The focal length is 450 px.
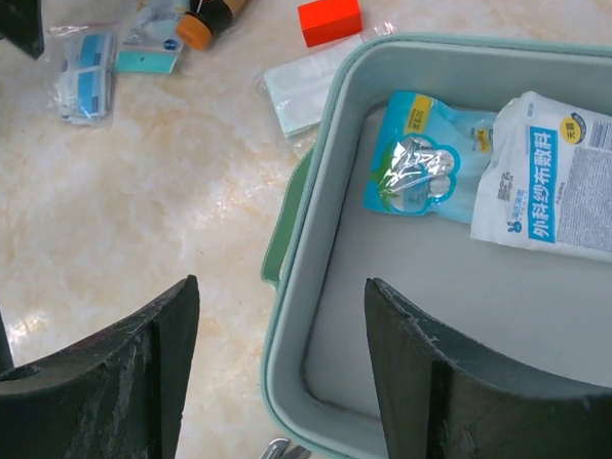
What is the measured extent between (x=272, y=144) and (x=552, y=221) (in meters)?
0.22

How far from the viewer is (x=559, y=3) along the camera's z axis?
0.35 m

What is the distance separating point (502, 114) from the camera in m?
0.30

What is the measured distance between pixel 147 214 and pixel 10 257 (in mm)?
147

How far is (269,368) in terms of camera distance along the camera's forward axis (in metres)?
0.25

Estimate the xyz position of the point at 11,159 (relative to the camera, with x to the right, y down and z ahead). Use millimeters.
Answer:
(-298, -71, 437)

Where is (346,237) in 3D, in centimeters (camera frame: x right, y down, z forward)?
(3.0, 0.6, 33.7)

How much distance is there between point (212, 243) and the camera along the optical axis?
14.48 inches

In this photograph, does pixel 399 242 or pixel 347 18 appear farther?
pixel 347 18

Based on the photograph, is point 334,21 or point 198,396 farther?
point 334,21

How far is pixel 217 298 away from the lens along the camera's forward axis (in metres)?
0.36

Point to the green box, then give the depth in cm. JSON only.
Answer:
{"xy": [526, 48], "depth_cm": 26.4}

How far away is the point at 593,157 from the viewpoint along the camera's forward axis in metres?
0.28

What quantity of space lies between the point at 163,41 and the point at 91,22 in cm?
11.3

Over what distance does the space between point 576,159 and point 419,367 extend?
0.25 meters

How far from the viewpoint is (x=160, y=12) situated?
416 mm

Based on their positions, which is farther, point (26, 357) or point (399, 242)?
point (26, 357)

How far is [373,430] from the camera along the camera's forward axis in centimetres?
28.5
